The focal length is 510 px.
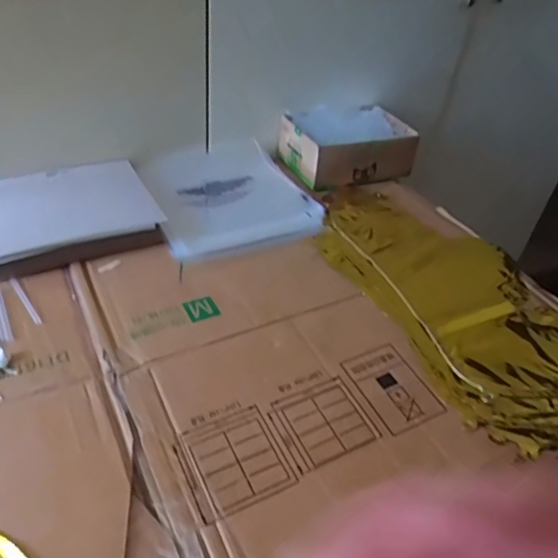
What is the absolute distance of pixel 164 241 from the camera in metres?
0.641

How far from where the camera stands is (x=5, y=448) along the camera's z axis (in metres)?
0.416

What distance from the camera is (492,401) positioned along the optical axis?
1.673 feet

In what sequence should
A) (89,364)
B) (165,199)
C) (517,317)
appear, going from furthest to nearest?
(165,199), (517,317), (89,364)

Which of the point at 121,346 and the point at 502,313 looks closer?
the point at 121,346

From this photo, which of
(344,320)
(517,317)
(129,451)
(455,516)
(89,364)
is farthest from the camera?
(517,317)

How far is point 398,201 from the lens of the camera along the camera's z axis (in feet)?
2.561

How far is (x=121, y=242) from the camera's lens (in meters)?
0.623

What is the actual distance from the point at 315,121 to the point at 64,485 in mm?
668

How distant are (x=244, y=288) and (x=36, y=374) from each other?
0.233m

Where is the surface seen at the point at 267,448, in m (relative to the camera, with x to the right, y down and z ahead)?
(-0.010, 0.146, 0.442)

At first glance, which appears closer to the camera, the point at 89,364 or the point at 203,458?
the point at 203,458

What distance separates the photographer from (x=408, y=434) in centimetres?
46.9

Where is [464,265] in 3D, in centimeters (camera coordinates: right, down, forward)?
(24.9, -1.8, 68.6)

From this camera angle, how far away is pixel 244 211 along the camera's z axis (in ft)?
2.371

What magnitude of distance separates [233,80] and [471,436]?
0.713 meters

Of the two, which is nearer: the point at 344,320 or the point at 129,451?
the point at 129,451

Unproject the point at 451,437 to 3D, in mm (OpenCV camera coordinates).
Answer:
(160, 147, 473)

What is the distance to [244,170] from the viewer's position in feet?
2.609

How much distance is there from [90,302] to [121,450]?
19.0cm

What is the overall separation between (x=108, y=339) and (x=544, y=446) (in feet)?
1.418

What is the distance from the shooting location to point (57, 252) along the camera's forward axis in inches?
23.45

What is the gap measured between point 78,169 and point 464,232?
55.7 centimetres
